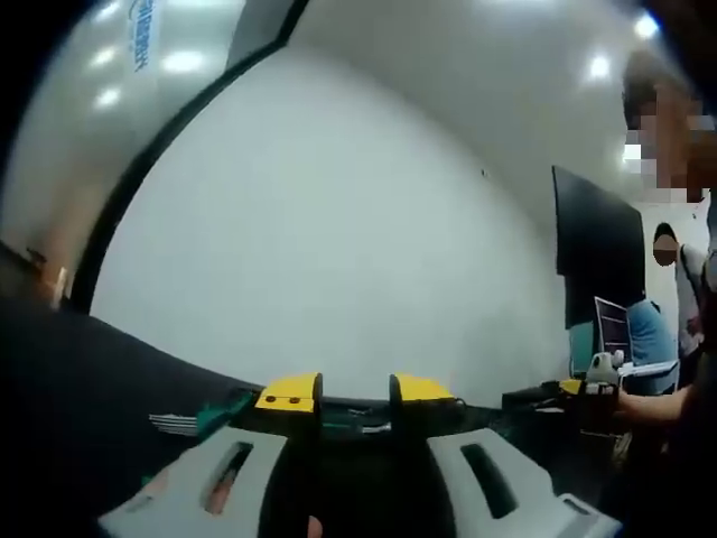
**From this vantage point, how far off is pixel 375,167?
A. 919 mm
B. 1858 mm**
A.

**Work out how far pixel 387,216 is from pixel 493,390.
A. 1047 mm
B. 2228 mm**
A.

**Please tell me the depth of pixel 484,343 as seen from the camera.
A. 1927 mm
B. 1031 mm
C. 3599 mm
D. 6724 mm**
B.

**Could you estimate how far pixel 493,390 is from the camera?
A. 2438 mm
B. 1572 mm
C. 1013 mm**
C.

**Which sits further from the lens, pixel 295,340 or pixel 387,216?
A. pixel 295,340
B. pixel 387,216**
B.

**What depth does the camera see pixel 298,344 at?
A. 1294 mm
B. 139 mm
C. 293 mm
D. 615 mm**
D.

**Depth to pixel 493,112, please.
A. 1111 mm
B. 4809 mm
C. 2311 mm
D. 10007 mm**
A.

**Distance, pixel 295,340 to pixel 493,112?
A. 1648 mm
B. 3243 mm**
A.

